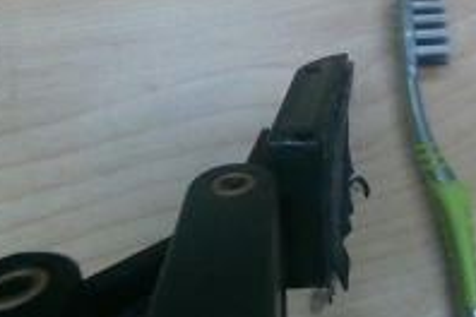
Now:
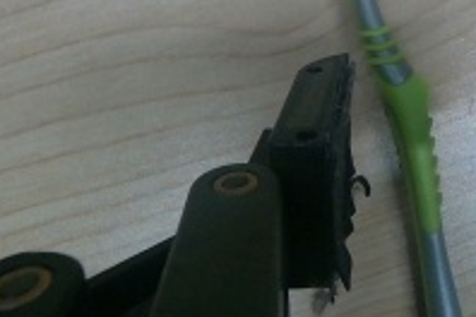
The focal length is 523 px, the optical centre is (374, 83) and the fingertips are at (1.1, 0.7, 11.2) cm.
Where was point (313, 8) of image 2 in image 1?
[378, 132]
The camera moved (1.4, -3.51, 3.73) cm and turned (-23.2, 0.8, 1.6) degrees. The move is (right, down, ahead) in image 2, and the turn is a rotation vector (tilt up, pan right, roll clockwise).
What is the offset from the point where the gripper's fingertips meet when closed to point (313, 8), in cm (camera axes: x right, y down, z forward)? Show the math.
In image 1: (378, 132)
Lens distortion: small
Corrected for the turn = (378, 132) rotated by (23.2, -0.8, -1.6) degrees = (369, -85)
Parallax in y = -85 - 8 = -93 px
Pixels from centre = -85 - 83 = -168 px
Depth = (focal length * move down - pixels from centre * move ahead) / parallax = (523 * (-3.51) - (-168) * 3.73) / (-93) = (-1835.73 - (-626.64)) / (-93) = -1209.09 / (-93) = 13.0 cm
Right of the camera = (x - centre x) * depth / focal length = (313 - 374) * 13.0 / 523 = -1.5 cm
Down from the camera = (y - centre y) * depth / focal length = (8 - 83) * 13.0 / 523 = -1.9 cm
Offset = (right, down, depth) - fingertips = (-1.5, -1.9, 13.0) - (1.1, 0.7, 11.2) = (-2.6, -2.6, 1.8) cm
Between the fingers? no
